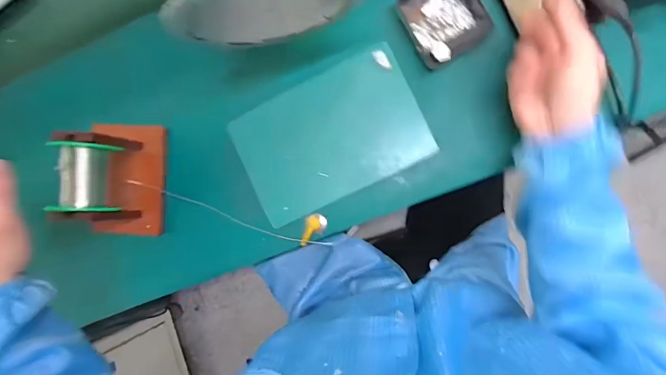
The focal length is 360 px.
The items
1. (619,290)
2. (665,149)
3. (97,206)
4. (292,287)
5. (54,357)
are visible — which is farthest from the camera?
(665,149)

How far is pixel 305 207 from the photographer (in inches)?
17.35

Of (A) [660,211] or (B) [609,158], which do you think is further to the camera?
(A) [660,211]

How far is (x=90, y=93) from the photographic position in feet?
1.80

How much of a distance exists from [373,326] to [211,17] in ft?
1.05

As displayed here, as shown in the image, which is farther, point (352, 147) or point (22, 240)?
point (352, 147)

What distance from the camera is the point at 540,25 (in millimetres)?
324

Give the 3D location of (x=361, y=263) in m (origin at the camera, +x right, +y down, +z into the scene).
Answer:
(0.047, 0.121, 0.565)

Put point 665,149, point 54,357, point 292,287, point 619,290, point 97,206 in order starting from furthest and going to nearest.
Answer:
point 665,149, point 292,287, point 97,206, point 54,357, point 619,290

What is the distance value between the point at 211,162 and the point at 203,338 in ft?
3.20

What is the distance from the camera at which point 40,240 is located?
0.43 metres

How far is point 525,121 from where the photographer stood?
13.46 inches

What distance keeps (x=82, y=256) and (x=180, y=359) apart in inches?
35.07

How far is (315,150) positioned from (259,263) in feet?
1.04

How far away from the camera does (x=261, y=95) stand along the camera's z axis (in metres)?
0.50

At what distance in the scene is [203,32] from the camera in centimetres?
33.2

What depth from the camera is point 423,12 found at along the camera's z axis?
421mm

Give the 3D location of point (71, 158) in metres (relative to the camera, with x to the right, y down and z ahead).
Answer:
(-0.284, -0.031, 0.402)

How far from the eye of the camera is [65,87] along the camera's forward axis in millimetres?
510

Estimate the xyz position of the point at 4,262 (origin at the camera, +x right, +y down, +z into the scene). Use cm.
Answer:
(-28.0, 6.5, 31.5)

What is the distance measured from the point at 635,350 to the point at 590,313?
0.06 meters

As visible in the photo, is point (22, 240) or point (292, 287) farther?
point (292, 287)

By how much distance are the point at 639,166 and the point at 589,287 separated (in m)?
0.97
